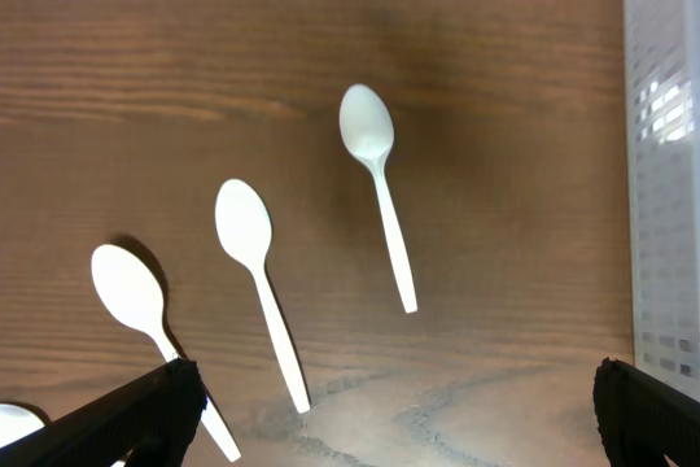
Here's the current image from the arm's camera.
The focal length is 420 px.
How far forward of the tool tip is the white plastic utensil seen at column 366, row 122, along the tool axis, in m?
about 0.238 m
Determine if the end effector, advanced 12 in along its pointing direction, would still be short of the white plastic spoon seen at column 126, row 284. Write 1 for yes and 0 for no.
0
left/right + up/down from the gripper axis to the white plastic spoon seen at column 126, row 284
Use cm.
left: 18.2 cm, then down: 8.4 cm
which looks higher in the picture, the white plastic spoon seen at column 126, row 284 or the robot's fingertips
the white plastic spoon seen at column 126, row 284
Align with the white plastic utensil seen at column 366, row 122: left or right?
left
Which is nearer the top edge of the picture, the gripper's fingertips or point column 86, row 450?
the gripper's fingertips
